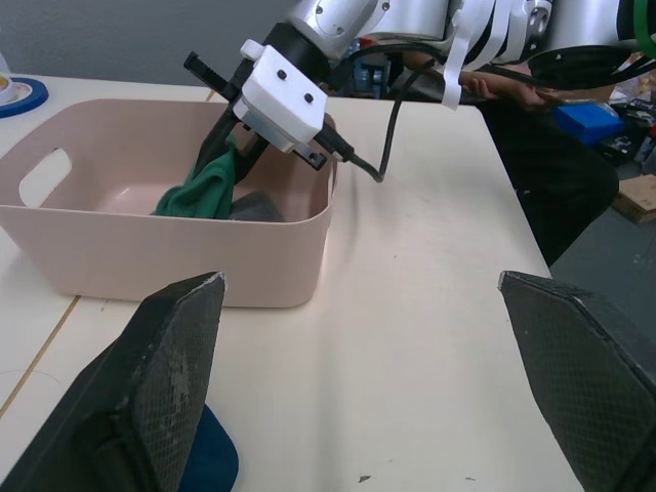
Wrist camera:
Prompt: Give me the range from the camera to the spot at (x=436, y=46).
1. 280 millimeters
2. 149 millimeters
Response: 1. 280 millimeters

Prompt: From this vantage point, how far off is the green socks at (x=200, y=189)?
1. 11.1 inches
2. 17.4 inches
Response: 1. 11.1 inches

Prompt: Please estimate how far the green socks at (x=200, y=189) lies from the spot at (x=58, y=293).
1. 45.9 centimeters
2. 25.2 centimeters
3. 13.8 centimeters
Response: 3. 13.8 centimeters

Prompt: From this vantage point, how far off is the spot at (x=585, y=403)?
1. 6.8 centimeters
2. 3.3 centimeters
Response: 1. 6.8 centimeters

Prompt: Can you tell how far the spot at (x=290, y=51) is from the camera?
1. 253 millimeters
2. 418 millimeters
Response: 1. 253 millimeters

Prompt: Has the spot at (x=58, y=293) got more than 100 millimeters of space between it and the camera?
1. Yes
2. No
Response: 1. Yes

